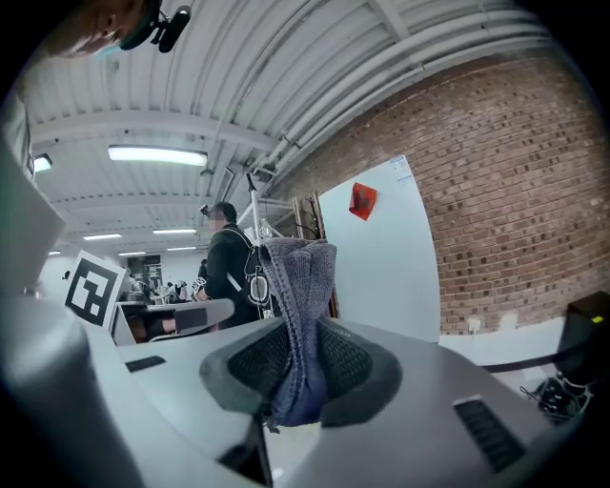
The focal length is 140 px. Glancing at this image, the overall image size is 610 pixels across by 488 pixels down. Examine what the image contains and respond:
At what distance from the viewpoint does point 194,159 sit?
1280 millimetres

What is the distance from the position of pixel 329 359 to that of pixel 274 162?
2.222m

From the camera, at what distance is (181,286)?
401.9 cm

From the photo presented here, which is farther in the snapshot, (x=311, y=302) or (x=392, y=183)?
(x=392, y=183)

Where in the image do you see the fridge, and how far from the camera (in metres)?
[386,254], 0.595 metres

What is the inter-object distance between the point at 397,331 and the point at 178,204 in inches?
146.23

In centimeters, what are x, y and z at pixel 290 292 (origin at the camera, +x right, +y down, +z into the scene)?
(-1.0, 3.2, 9.9)

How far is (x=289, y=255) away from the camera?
109mm

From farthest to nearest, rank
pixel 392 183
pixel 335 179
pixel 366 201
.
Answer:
pixel 335 179 → pixel 366 201 → pixel 392 183

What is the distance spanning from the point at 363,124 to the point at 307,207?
1.146 meters

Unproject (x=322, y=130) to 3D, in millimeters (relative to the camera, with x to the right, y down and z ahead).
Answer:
(195, -1250, 1299)

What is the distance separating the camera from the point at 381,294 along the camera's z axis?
2.007ft

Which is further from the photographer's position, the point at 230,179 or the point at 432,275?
the point at 230,179

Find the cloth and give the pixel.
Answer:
[299,323]

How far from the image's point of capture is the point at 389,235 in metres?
0.582

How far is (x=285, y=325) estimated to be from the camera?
94mm

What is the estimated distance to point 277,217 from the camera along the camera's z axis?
210.4cm

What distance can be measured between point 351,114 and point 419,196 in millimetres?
1374

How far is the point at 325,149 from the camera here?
1.533 m
